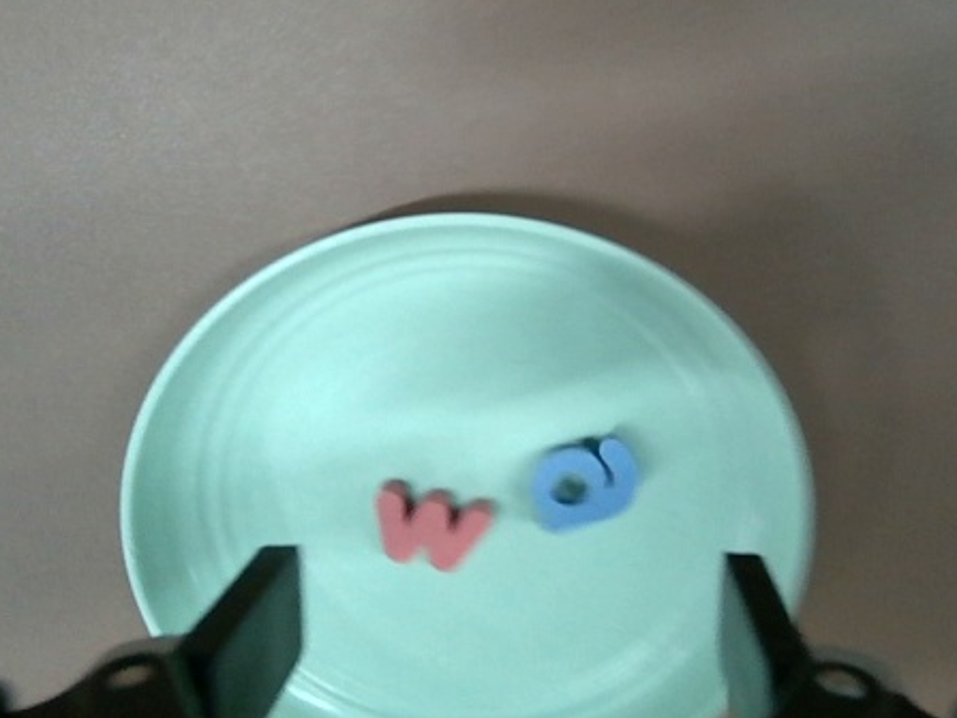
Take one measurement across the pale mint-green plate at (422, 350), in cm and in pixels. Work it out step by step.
Real size ≈ 19.9 cm
Opposite edges: (123, 504), (812, 504)
Apparent size = 812 − 123 = 689 px
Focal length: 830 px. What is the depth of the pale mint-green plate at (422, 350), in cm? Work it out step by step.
Depth = focal length × real size ÷ apparent size = 830 × 19.9 ÷ 689 = 24.0 cm
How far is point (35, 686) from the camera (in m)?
0.281
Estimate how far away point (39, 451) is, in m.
0.257
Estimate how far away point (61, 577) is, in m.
0.270
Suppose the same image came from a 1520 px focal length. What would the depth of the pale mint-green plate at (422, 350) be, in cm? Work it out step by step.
Depth = focal length × real size ÷ apparent size = 1520 × 19.9 ÷ 689 = 43.9 cm
